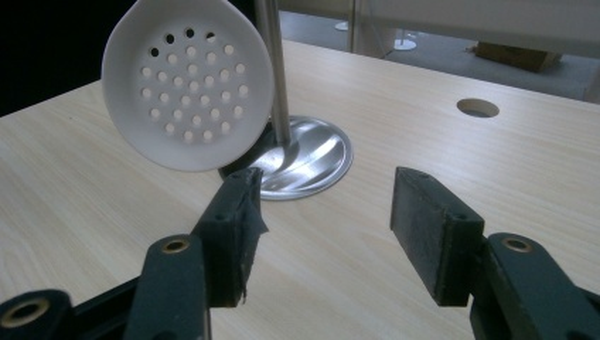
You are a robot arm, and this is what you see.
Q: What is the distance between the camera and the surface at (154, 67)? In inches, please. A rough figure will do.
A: Along the camera's viewing axis, the surface at (154, 67) is 7 inches out.
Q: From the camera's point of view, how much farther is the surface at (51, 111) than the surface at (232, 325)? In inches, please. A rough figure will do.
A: How much farther the surface at (51, 111) is than the surface at (232, 325) from the camera: 10 inches.
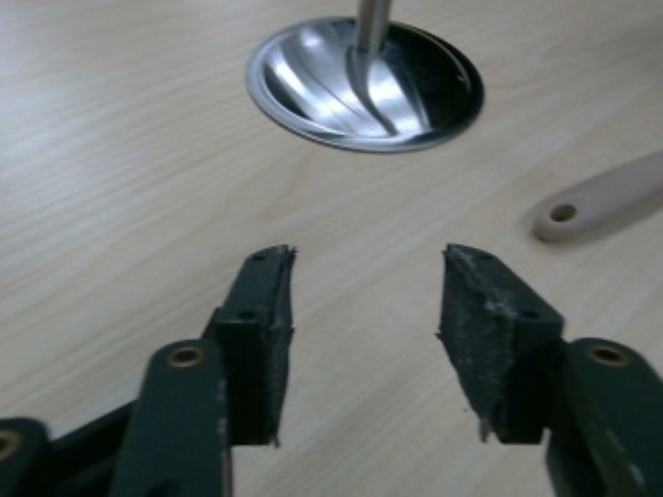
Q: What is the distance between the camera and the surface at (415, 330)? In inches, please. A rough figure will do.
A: Along the camera's viewing axis, the surface at (415, 330) is 7 inches out.
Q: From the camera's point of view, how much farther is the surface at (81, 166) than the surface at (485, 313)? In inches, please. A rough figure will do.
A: How much farther the surface at (81, 166) is than the surface at (485, 313) from the camera: 5 inches.
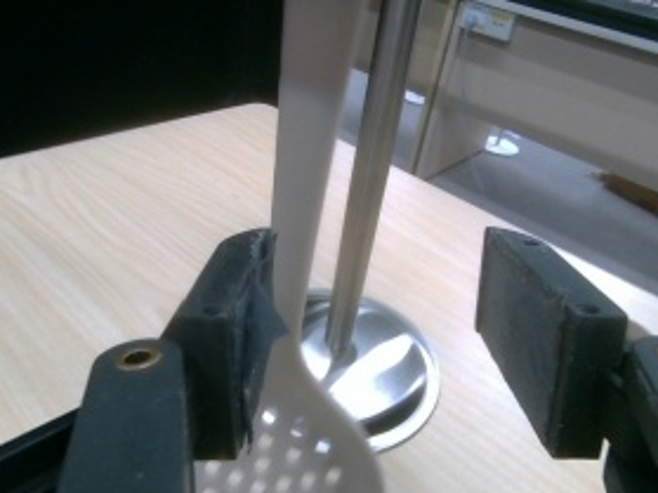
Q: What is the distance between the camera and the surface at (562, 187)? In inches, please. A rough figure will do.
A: Along the camera's viewing axis, the surface at (562, 187) is 80 inches out.
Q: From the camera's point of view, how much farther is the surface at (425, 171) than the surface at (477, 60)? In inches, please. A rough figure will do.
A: How much farther the surface at (425, 171) is than the surface at (477, 60) from the camera: 12 inches.
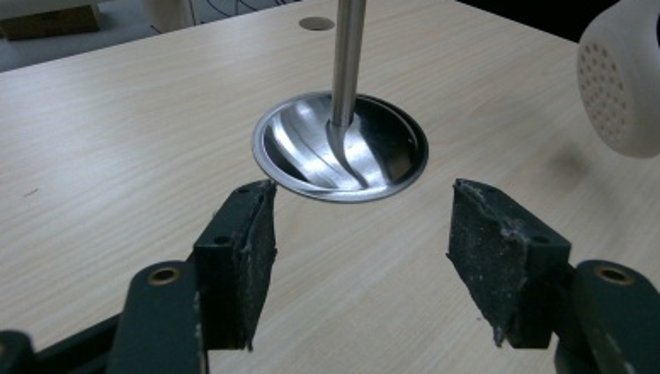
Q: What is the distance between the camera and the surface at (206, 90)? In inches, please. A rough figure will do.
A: Along the camera's viewing axis, the surface at (206, 90) is 14 inches out.
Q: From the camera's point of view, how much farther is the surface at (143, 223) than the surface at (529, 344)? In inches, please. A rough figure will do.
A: How much farther the surface at (143, 223) is than the surface at (529, 344) from the camera: 6 inches.
